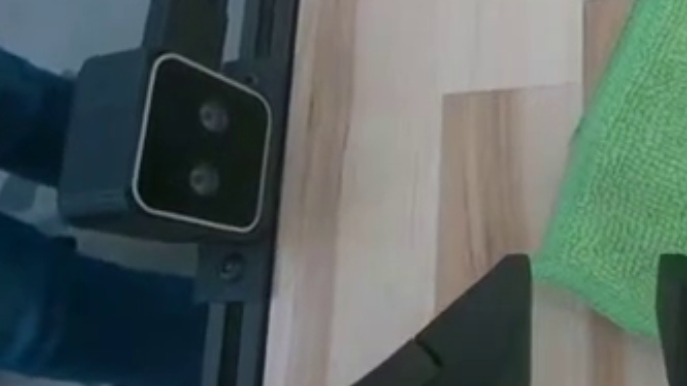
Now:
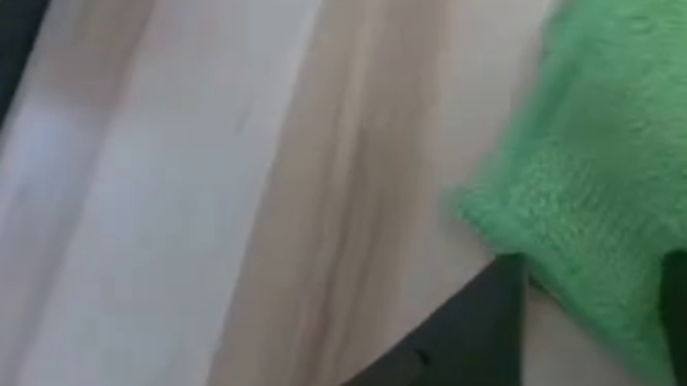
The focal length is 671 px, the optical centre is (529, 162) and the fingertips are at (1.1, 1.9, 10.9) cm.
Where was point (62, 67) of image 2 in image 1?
[298, 226]
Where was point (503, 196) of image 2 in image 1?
[557, 253]
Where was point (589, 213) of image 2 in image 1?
[618, 254]
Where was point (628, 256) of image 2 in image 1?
[648, 279]
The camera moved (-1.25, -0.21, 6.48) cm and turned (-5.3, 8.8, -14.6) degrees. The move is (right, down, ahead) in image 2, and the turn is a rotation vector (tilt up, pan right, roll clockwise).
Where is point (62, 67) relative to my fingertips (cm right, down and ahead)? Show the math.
In image 1: (298, 226)
Lens distortion: small
Without the rotation = (298, 226) rotated by (5.3, -8.8, 14.6) degrees = (175, 88)
Disparity in x = 175 - 62 = 113 px
Pixels from centre = 175 - 529 = -354 px
Depth = (focal length * move right - pixels from centre * move ahead) / disparity = (671 * (-1.25) - (-354) * 6.48) / 113 = (-838.75 - (-2293.92)) / 113 = 1455.17 / 113 = 12.9 cm
Right of the camera = (x - centre x) * depth / focal length = (62 - 529) * 12.9 / 671 = -9.0 cm
Down from the camera = (y - centre y) * depth / focal length = (67 - 162) * 12.9 / 671 = -1.8 cm
Offset = (right, down, depth) - fingertips = (-9.0, -1.8, 12.9) - (1.1, 1.9, 10.9) = (-10.1, -3.7, 2.0) cm
Between the fingers? no
